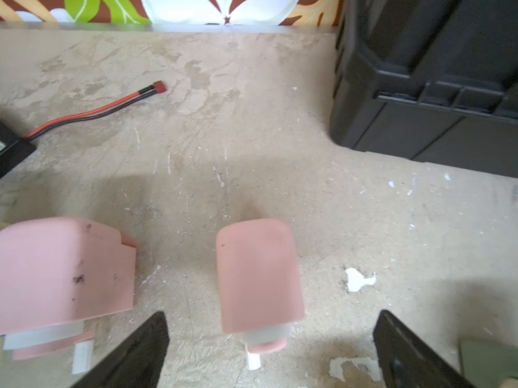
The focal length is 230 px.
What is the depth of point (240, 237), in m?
0.15
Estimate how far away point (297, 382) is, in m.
0.19
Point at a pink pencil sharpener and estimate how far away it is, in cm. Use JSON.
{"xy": [257, 279], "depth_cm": 14.1}
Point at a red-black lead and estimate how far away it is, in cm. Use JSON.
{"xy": [81, 117], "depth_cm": 24.8}
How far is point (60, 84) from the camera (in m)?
0.27
